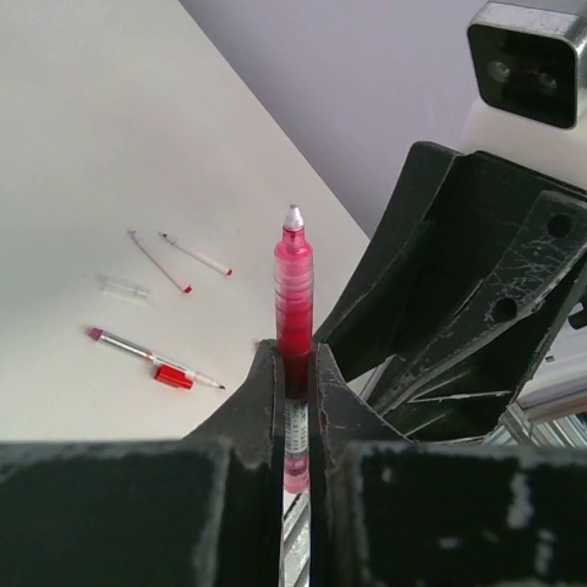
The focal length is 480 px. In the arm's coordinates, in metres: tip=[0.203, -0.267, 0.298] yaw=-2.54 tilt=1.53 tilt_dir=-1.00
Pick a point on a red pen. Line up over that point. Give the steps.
Red pen: pixel (294, 274)
Where the gripper would land: (49, 515)
Offset right in the picture ≈ -0.027 m (measured parallel to the ground, though from here the point appears right of the landing spot)
Offset up in the picture ≈ -0.004 m
Picture right, in the arm's axes = (cos(yaw), sin(yaw)) = (cos(-2.54), sin(-2.54)) = (-0.824, -0.566)
Picture up, in the arm's axes = (-sin(yaw), cos(yaw)) = (0.566, -0.824)
Move = offset right * picture right + offset up * picture up = -0.027 * (-0.824, -0.566) + (-0.004) * (0.566, -0.824) = (0.020, 0.019) m
Goal = tip + move = (0.203, -0.267) + (0.020, 0.019) = (0.223, -0.248) m
Distance to move = sqrt(0.020^2 + 0.019^2) = 0.028 m
Lined up before moving (within 0.02 m)? 0.028 >= 0.02, so no
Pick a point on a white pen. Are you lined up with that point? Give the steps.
White pen: pixel (198, 256)
Where the gripper would land: (49, 515)
Offset right in the picture ≈ 0.074 m
Offset up in the picture ≈ 0.276 m
Picture right, in the arm's axes = (cos(yaw), sin(yaw)) = (cos(-2.54), sin(-2.54)) = (-0.824, -0.566)
Picture up, in the arm's axes = (-sin(yaw), cos(yaw)) = (0.566, -0.824)
Move = offset right * picture right + offset up * picture up = 0.074 * (-0.824, -0.566) + 0.276 * (0.566, -0.824) = (0.095, -0.269) m
Goal = tip + move = (0.203, -0.267) + (0.095, -0.269) = (0.298, -0.536) m
Distance to move = sqrt(0.095^2 + (-0.269)^2) = 0.285 m
Lined up (within 0.02 m)? 0.285 >= 0.02, so no
